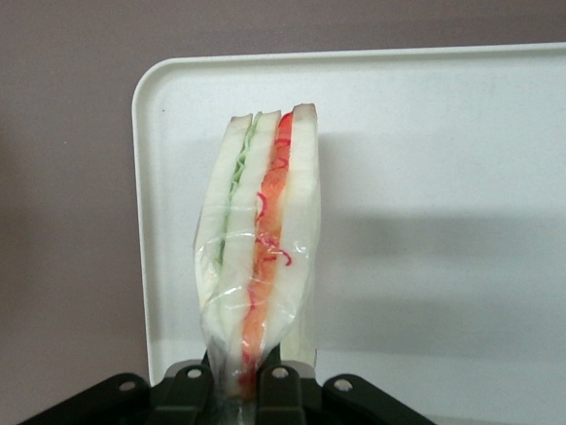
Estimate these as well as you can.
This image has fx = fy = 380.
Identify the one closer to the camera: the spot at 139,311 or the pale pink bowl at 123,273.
Not visible

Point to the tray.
449,179

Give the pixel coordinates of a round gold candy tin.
Round gold candy tin not visible

